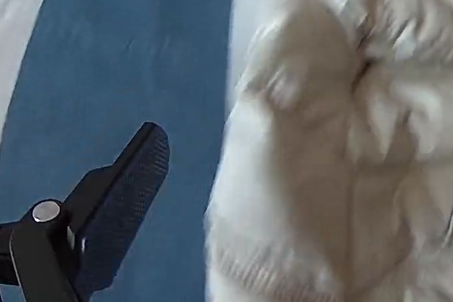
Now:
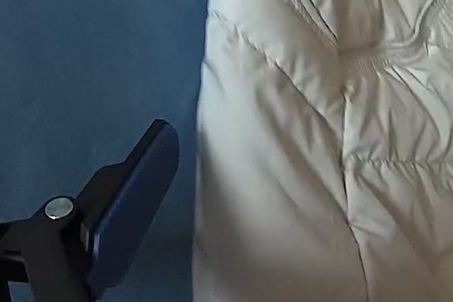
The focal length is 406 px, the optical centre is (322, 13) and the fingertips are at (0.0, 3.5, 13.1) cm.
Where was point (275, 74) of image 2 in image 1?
out of view
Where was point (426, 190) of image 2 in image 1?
out of view
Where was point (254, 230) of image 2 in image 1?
out of view
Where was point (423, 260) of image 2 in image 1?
out of view
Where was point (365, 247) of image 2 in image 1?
out of view
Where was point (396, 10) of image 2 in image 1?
[426, 210]
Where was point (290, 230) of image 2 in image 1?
out of view
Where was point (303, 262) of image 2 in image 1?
out of view
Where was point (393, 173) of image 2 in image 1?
out of view
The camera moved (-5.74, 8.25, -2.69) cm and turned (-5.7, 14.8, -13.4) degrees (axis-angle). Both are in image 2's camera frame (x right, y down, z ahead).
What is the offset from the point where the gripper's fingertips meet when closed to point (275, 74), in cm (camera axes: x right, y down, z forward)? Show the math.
In image 1: out of view, so can't triangulate
Estimated depth ≈ 13.4 cm
Right of the camera = (x - centre x) × depth / focal length = (275 - 322) × 13.4 / 406 = -1.6 cm
Down from the camera = (y - centre y) × depth / focal length = (74 - 13) × 13.4 / 406 = 2.0 cm
From the fingertips = (right, down, depth) - fingertips = (-1.6, 2.0, 13.4) - (0.0, 3.5, 13.1) = (-1.6, -1.5, 0.3) cm
Between the fingers? maybe
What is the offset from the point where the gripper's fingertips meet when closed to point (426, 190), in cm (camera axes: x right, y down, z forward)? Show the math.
In image 1: out of view, so can't triangulate
Estimated depth ≈ 17.1 cm
Right of the camera ≈ 4.8 cm
Down from the camera ≈ 8.2 cm
From the fingertips = (right, down, depth) - fingertips = (4.8, 8.2, 17.1) - (0.0, 3.5, 13.1) = (4.8, 4.7, 4.0) cm
Between the fingers? no
